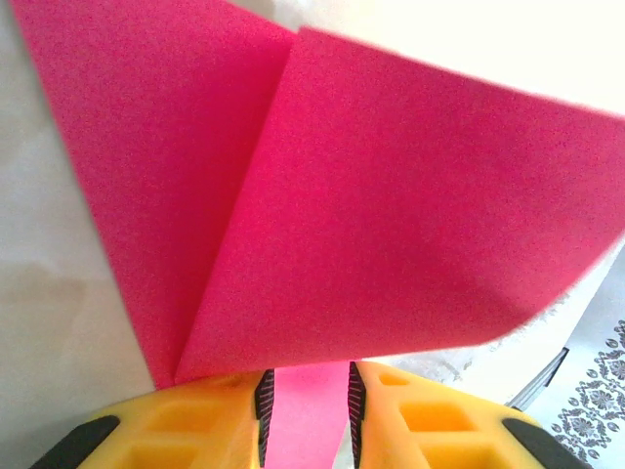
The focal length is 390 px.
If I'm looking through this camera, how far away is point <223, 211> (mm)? 64 millimeters
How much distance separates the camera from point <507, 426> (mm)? 62 millimeters
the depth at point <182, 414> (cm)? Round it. 7 centimeters
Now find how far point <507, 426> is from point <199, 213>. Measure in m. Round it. 0.06 meters
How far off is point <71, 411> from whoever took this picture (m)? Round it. 0.06 meters
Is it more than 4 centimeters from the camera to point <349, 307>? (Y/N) Y
